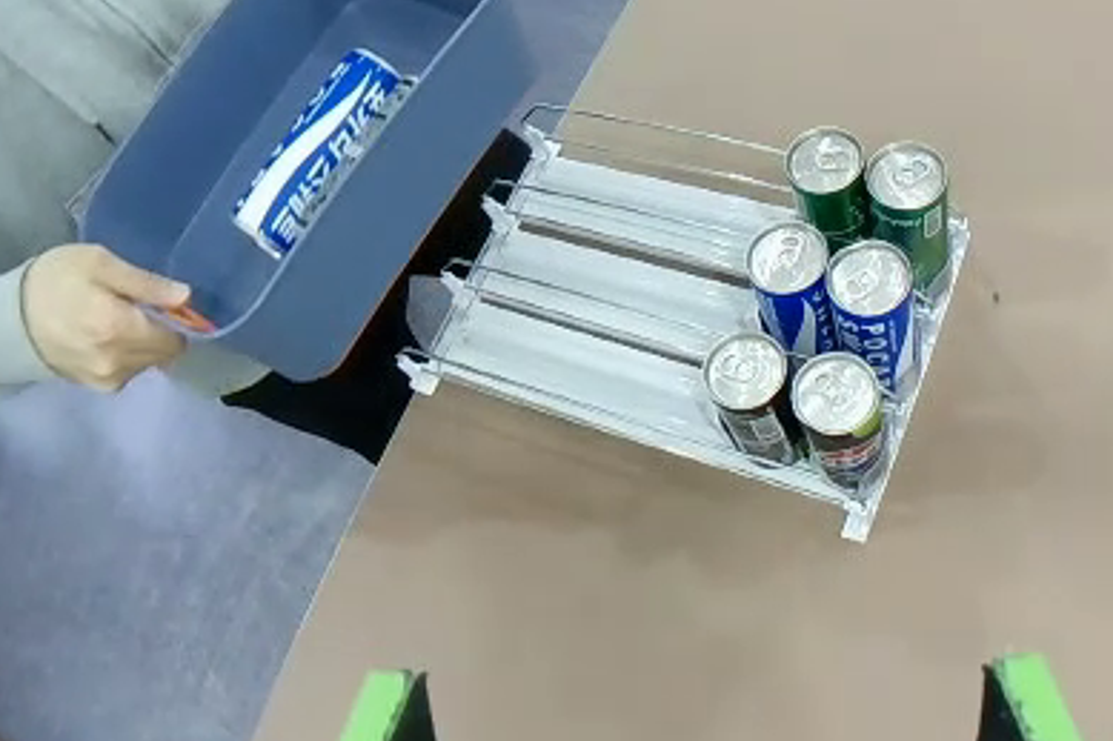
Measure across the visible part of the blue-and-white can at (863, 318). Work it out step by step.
Real size ≈ 4.7 cm
Endpoints: (836, 321), (913, 315)
Apparent size = sqrt((913 - 836)^2 + (321 - 315)^2) = 77 px
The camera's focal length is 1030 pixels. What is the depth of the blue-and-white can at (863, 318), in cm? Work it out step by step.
Depth = focal length * real size / apparent size = 1030 * 4.7 / 77 = 62.9 cm
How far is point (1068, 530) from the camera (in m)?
0.656
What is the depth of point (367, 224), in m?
0.619
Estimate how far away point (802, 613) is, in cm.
67.1
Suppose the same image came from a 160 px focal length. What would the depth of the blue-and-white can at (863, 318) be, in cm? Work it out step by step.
Depth = focal length * real size / apparent size = 160 * 4.7 / 77 = 9.8 cm
